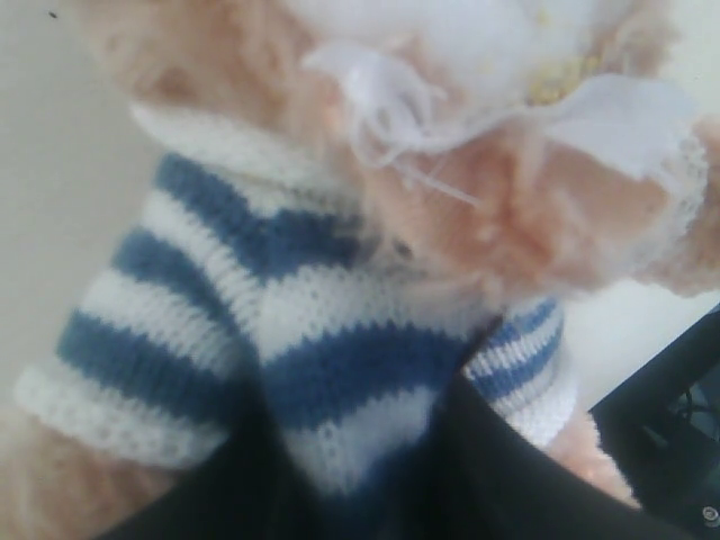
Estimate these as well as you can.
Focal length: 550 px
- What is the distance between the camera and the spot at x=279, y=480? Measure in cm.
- 7.0 centimeters
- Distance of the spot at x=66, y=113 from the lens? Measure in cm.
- 16.5 centimeters
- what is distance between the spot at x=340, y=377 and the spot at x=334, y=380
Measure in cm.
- 0.1 centimeters
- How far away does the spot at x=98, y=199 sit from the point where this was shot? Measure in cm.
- 17.5 centimeters
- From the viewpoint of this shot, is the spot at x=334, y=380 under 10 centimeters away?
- Yes
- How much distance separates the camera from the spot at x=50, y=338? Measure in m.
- 0.181 meters
